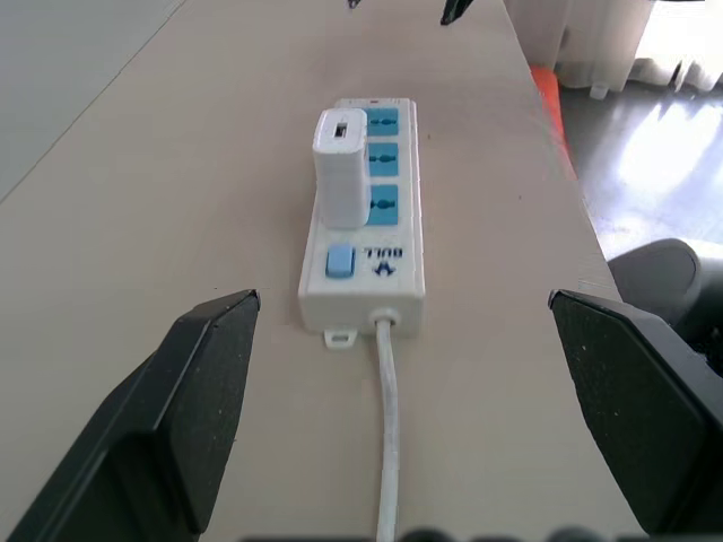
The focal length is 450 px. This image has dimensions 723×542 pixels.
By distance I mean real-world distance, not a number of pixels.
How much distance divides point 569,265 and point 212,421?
223mm

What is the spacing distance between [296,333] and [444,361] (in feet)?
0.243

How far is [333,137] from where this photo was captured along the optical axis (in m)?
0.206

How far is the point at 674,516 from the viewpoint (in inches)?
2.51

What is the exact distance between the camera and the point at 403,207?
0.234 m

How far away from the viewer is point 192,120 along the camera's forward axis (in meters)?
0.356

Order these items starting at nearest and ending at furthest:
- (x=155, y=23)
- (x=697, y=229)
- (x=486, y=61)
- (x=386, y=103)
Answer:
(x=386, y=103), (x=486, y=61), (x=155, y=23), (x=697, y=229)

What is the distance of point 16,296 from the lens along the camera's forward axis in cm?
25.2

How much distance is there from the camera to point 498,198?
0.921 feet

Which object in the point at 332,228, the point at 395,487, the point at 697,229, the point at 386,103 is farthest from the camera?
the point at 697,229

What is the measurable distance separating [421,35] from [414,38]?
1.1 cm

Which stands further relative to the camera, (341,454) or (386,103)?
(386,103)

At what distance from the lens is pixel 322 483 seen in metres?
0.178

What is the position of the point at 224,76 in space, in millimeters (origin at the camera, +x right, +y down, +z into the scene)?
(-126, -180, 403)

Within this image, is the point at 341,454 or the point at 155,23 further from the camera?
the point at 155,23

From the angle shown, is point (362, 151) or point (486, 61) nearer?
point (362, 151)

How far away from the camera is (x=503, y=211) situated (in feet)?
0.894

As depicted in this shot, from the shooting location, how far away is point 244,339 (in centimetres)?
9.2

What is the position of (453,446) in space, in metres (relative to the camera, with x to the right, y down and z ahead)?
(0.038, 0.073, 0.185)

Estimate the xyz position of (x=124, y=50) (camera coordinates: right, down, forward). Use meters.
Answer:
(-0.245, -0.230, 0.452)

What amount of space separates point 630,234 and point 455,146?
109.0 centimetres

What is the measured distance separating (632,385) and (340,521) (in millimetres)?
134
